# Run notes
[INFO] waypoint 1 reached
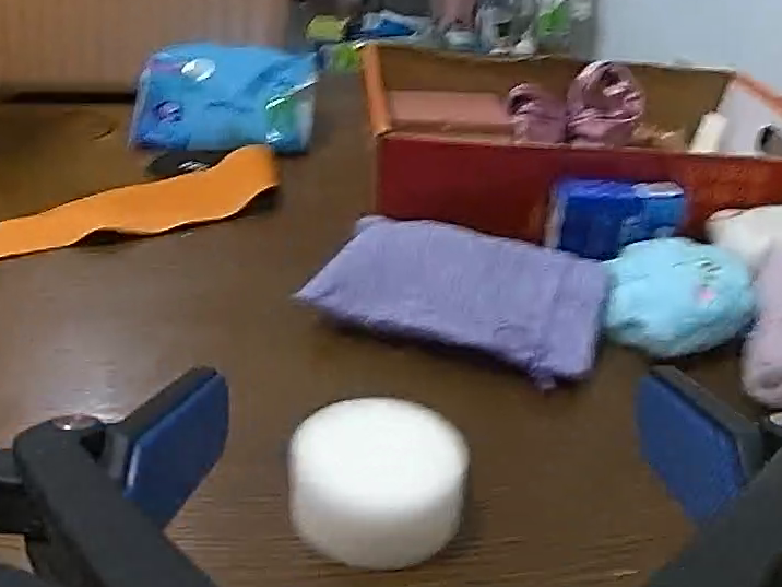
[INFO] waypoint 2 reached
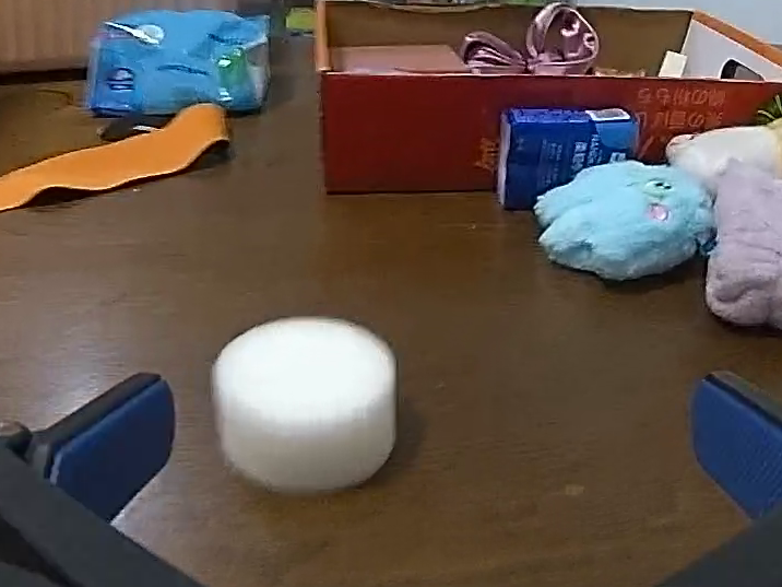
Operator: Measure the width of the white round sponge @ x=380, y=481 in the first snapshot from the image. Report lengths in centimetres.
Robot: approx. 5.8cm
